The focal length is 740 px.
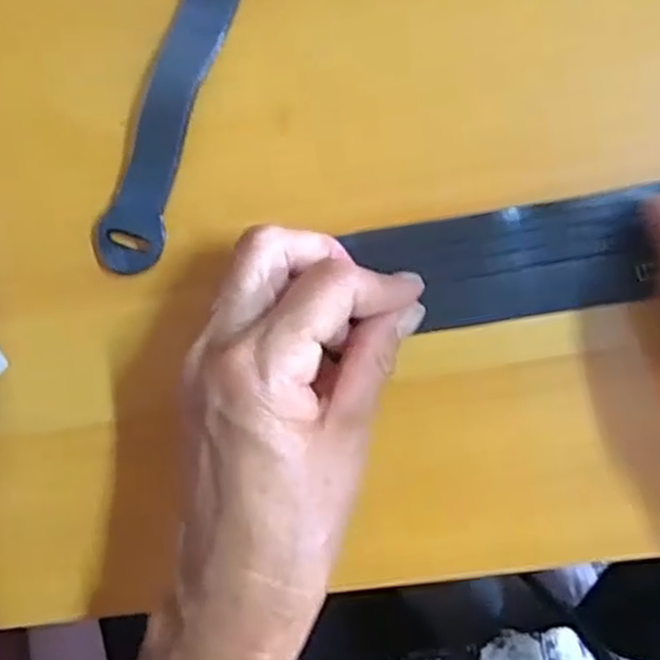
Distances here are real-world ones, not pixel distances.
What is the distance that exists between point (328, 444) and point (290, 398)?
0.023 m

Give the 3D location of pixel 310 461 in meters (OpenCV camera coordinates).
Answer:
(-0.007, 0.039, 0.231)

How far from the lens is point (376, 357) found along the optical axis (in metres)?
0.260

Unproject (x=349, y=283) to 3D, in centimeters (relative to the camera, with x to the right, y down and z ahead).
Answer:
(0.6, -1.5, 24.0)

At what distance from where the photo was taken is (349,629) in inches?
19.03

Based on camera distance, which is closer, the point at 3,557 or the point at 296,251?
the point at 296,251

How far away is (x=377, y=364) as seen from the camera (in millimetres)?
260

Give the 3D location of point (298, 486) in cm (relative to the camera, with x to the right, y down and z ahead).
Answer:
(-1.0, 4.5, 22.5)

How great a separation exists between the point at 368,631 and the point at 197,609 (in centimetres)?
27.9

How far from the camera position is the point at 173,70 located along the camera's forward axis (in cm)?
27.1

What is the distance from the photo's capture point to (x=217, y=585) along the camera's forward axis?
0.735 feet

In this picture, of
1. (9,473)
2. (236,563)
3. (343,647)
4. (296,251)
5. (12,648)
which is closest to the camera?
(236,563)

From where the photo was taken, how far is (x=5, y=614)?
12.05 inches

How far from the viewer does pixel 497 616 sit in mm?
509

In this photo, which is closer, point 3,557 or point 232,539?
point 232,539

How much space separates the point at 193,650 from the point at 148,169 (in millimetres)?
166

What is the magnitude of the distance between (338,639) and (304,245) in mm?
312

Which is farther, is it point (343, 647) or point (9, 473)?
point (343, 647)

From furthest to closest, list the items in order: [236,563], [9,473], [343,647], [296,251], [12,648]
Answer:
[12,648], [343,647], [9,473], [296,251], [236,563]

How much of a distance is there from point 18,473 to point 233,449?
13.0cm

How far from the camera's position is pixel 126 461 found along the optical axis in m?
0.297

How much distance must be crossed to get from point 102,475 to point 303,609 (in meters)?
0.110

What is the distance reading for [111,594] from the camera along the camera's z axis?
0.982ft
